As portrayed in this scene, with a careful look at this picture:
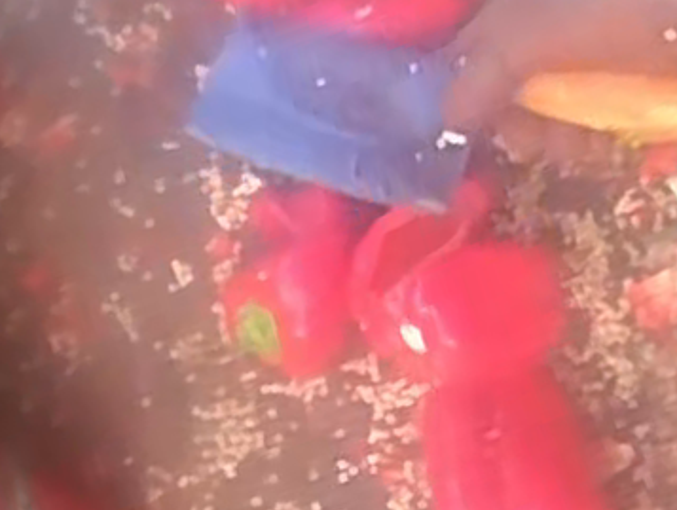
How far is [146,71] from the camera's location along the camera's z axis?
0.716 m

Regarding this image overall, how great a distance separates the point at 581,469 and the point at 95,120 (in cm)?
30.8

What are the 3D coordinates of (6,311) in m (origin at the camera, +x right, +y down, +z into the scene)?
(-0.169, 0.029, 0.668)

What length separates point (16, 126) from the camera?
0.695 meters

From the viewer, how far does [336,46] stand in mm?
689

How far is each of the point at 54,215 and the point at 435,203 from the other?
19.8 cm

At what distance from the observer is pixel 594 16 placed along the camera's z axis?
1.999 feet

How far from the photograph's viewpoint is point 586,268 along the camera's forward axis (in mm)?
698

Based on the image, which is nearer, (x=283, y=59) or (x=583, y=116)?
(x=583, y=116)

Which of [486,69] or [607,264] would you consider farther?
[607,264]

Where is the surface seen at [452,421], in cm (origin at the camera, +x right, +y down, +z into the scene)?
(5.5, 8.0, 63.9)

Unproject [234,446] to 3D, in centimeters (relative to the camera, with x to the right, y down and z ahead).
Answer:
(-5.2, 9.6, 65.9)

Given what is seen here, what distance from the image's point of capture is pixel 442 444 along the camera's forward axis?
0.634 metres

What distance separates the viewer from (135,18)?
723mm

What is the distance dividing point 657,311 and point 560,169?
3.57 inches

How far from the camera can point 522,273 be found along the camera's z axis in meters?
0.659

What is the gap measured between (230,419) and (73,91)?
0.644ft

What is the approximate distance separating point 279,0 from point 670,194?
9.13 inches

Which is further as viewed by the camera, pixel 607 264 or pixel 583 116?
pixel 607 264

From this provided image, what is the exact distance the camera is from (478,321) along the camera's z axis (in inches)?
24.86

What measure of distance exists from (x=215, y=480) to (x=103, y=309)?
0.345 ft
